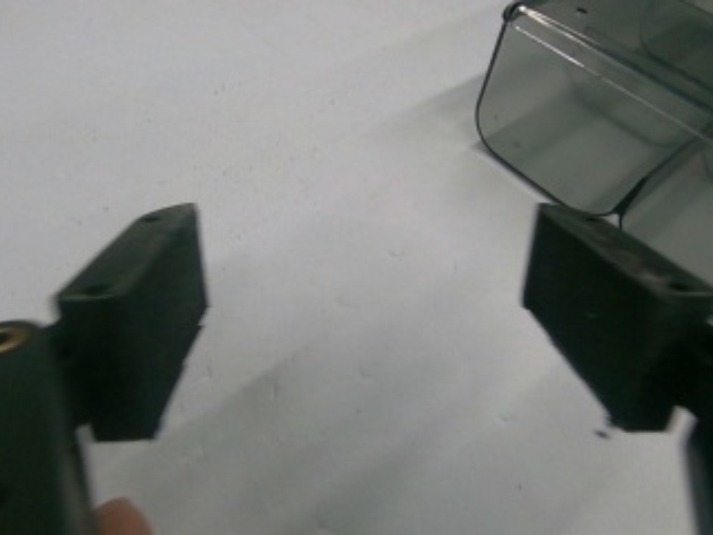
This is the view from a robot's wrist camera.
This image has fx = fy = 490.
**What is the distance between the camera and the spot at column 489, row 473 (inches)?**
roughly 4.5 inches

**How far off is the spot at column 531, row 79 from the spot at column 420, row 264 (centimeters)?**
roughly 6.7 centimeters

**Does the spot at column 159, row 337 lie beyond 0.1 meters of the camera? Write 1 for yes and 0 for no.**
0

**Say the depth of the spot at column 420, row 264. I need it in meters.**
roughly 0.147 meters

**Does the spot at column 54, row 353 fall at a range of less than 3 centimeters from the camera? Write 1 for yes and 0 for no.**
0

